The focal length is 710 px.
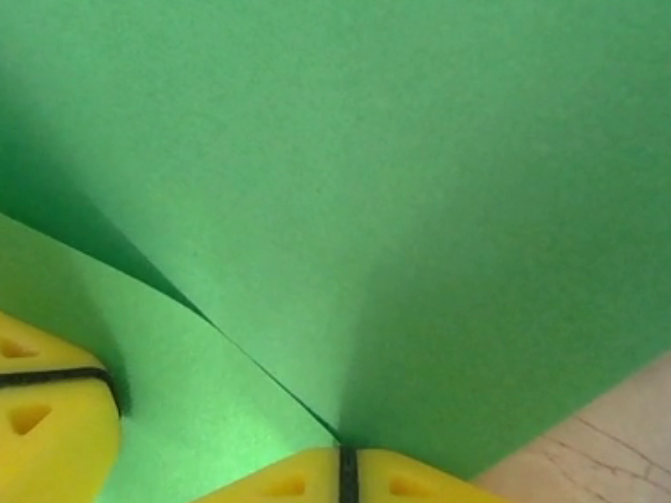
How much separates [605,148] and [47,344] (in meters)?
0.09

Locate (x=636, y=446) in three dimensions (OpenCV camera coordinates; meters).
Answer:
(0.030, 0.020, 0.072)

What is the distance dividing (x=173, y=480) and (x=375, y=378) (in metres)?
0.05

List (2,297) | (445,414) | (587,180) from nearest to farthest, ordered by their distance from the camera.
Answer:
(587,180), (445,414), (2,297)

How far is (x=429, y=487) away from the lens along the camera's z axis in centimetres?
7.9

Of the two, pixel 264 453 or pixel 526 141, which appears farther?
pixel 264 453

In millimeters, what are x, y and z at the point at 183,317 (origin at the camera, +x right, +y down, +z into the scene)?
(-21, 9, 97)

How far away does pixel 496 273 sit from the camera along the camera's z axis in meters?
0.07

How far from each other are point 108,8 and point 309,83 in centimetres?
2.7

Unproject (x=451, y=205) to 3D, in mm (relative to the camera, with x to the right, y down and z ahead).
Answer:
(11, -5, 70)

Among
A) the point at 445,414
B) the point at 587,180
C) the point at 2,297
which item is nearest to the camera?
the point at 587,180

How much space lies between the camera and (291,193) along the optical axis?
0.08 m

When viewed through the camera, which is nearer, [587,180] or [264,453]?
[587,180]

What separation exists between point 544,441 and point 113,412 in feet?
0.21

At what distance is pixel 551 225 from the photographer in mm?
65

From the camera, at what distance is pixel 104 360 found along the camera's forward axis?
0.11 m

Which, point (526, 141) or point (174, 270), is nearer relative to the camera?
point (526, 141)

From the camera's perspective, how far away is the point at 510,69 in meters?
0.06

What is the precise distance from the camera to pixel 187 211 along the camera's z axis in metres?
0.09

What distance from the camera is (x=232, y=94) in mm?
77

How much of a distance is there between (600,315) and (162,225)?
5.5 cm

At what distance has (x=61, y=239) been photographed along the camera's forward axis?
10.4 centimetres

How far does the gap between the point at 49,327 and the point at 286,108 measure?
0.06 metres
